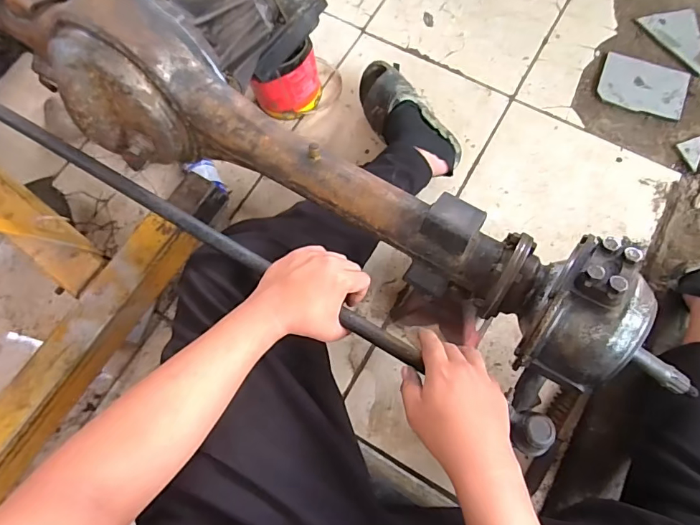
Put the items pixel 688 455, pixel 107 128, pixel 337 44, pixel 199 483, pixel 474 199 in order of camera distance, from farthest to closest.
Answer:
1. pixel 337 44
2. pixel 474 199
3. pixel 107 128
4. pixel 688 455
5. pixel 199 483

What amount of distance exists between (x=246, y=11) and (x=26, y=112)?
1.994 feet

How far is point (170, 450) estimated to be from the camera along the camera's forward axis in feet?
1.44

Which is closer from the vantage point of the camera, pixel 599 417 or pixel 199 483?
pixel 199 483

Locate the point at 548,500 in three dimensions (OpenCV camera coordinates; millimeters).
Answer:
(338, 404, 716)

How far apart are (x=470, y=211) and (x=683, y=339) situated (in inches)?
19.56

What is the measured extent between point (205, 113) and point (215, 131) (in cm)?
2.5

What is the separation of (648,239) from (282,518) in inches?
31.81

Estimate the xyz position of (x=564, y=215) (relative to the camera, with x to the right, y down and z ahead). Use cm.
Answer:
(43.9, -9.6, 85.8)

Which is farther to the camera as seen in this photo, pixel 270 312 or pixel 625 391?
pixel 625 391

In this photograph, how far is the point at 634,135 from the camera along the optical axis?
876 millimetres

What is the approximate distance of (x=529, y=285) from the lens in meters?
0.52

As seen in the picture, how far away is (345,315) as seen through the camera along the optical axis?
0.54m

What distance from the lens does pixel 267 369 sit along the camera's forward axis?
1.732 ft

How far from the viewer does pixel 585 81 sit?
91.3cm

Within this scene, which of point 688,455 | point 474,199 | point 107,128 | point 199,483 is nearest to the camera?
point 199,483

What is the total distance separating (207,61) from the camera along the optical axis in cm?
63.2

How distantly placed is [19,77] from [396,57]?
81.8cm

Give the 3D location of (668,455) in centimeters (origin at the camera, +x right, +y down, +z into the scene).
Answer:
(41.0, 24.9, 52.7)

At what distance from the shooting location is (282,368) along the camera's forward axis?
1.757 ft

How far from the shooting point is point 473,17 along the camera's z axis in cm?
98.9

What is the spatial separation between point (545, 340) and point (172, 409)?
15.57 inches
